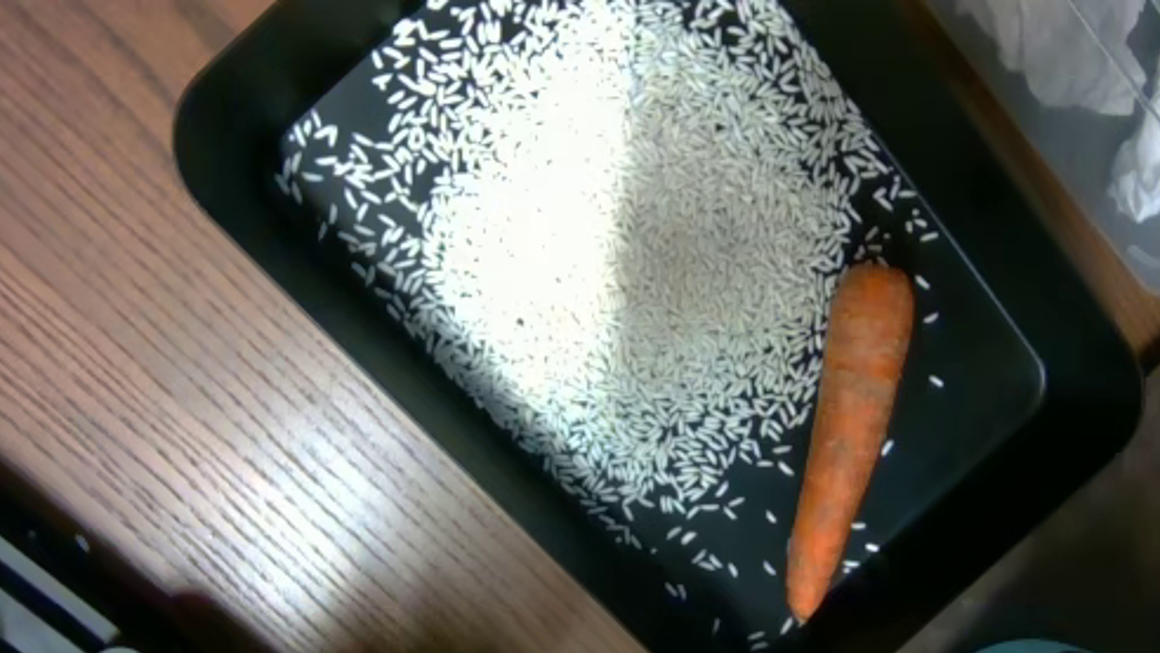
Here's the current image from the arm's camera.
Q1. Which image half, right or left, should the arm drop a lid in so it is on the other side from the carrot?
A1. left

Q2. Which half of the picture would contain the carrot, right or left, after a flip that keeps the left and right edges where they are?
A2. right

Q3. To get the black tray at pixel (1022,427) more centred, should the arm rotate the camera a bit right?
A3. yes

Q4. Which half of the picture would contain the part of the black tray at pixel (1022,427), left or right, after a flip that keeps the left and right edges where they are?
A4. right

